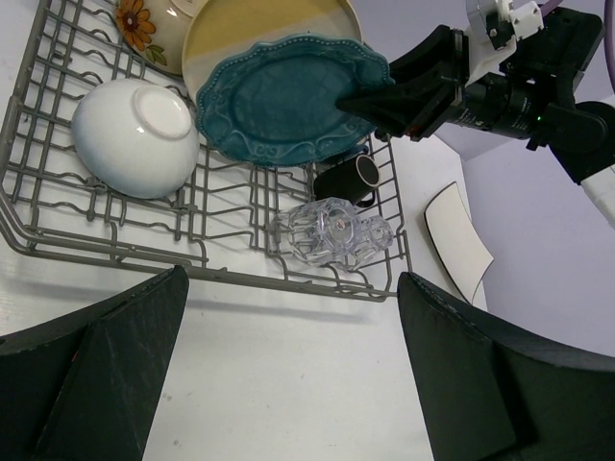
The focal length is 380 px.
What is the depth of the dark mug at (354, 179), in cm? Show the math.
Real span ≈ 8.2 cm
Opposite edges: (321, 174), (378, 183)
Span in pixels = √((378 - 321)² + (183 - 174)²) = 58 px
Distance from the camera = focal length × real span / span in pixels = 380 × 8.2 / 58 = 53.7 cm
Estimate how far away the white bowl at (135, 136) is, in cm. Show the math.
Real span ≈ 10.3 cm
Opposite edges: (111, 186), (161, 87)
Span in pixels = √((161 - 111)² + (186 - 87)²) = 111 px
Distance from the camera = focal length × real span / span in pixels = 380 × 10.3 / 111 = 35.3 cm
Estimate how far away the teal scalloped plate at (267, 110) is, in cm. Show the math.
Real span ≈ 19.7 cm
Opposite edges: (197, 116), (393, 84)
Span in pixels = √((393 - 197)² + (116 - 84)²) = 199 px
Distance from the camera = focal length × real span / span in pixels = 380 × 19.7 / 199 = 37.6 cm
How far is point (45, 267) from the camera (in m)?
0.312
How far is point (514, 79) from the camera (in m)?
0.368
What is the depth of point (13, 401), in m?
0.063
